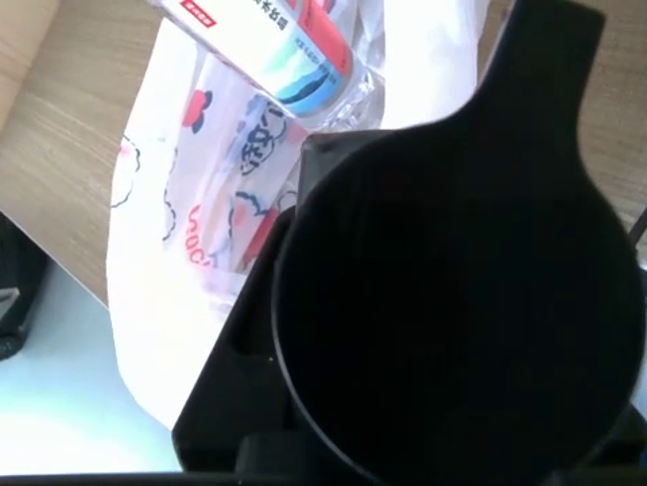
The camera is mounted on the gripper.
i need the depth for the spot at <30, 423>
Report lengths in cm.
149.2

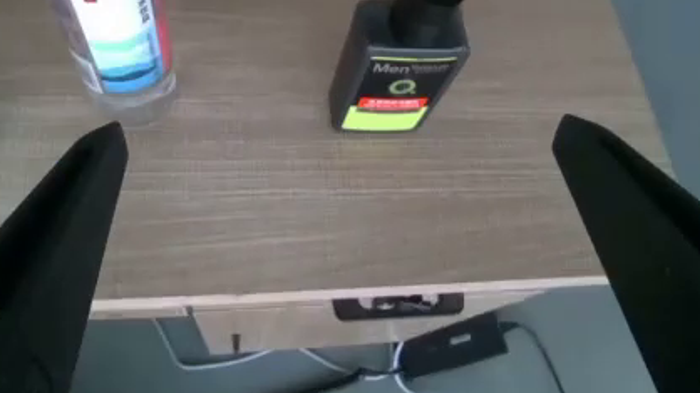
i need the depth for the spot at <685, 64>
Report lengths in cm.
158.2

